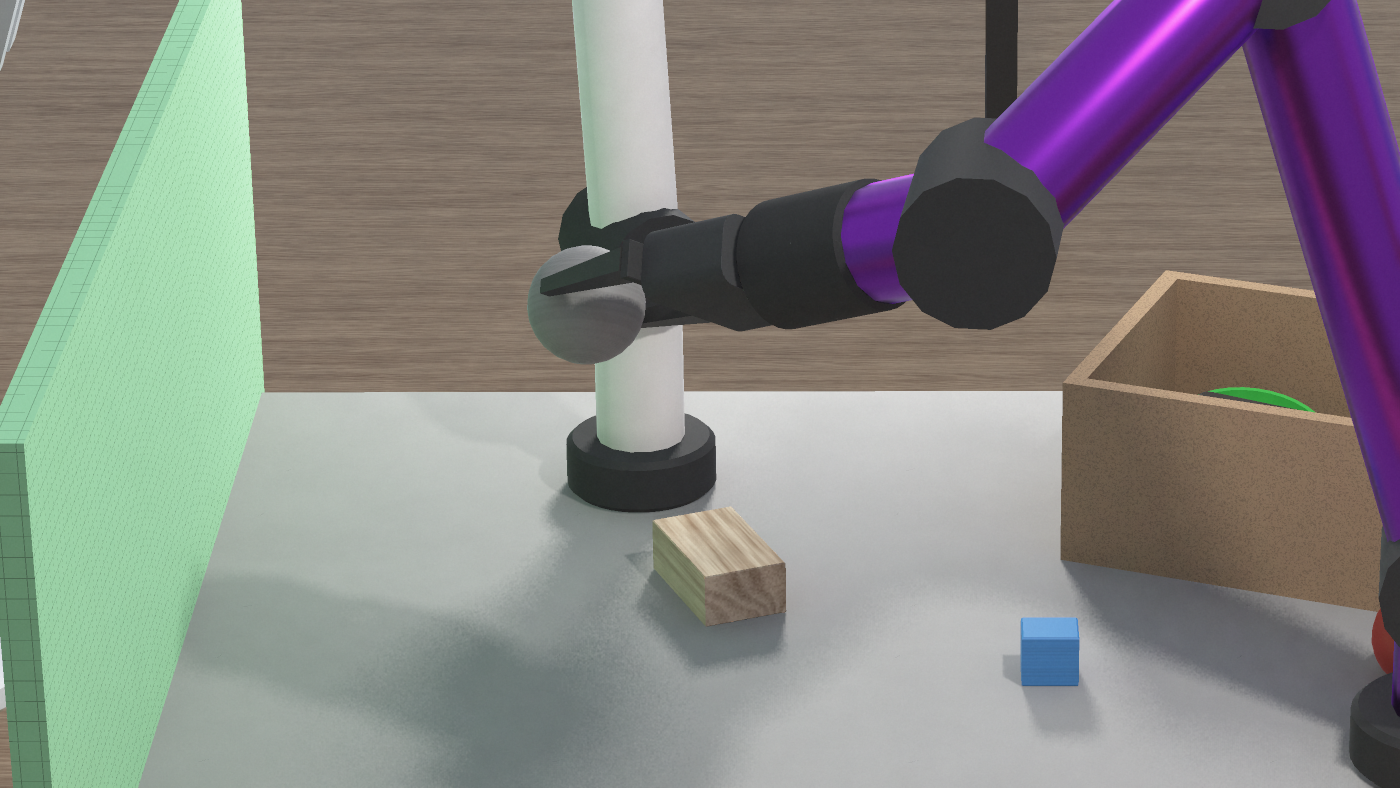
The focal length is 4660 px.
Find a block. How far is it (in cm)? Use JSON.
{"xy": [1049, 652], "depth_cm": 273.6}
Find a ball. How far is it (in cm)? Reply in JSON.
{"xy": [585, 313], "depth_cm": 258.9}
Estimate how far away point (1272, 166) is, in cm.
607.9
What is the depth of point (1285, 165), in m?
2.504
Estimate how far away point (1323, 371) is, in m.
2.995
